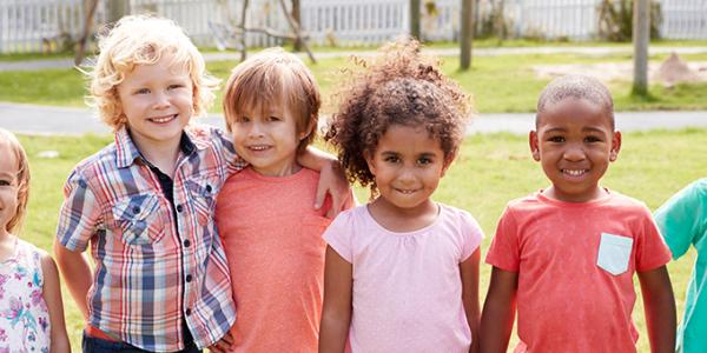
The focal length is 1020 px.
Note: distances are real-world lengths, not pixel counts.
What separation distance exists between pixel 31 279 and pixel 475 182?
5.10 m

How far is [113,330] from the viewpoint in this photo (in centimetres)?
315

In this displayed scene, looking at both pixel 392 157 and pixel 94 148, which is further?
pixel 94 148

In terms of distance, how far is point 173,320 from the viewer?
317 centimetres

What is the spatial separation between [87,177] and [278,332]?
757 mm

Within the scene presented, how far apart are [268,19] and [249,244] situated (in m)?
16.6

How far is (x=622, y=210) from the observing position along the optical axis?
3.01 metres

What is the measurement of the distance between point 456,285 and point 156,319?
0.93 m

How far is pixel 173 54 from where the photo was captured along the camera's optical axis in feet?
10.6

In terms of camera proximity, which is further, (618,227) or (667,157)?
(667,157)

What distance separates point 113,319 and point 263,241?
0.52 m

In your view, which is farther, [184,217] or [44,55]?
[44,55]

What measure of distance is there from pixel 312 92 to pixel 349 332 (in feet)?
2.59

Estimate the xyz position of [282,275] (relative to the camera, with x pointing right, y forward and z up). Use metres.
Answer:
(-0.22, 3.21, -0.31)

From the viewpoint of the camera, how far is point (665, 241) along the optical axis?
3148mm

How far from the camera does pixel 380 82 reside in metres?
3.19

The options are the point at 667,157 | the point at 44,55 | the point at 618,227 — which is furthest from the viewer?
the point at 44,55

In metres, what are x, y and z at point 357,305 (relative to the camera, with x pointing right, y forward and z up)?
(0.01, 3.05, -0.38)

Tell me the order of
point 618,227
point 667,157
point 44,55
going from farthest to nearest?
point 44,55
point 667,157
point 618,227

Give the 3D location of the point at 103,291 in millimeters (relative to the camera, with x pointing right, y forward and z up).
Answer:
(-771, 3146, -354)

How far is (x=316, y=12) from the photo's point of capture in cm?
2036

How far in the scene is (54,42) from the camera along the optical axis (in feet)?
60.4

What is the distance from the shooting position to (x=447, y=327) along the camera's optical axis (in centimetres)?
300
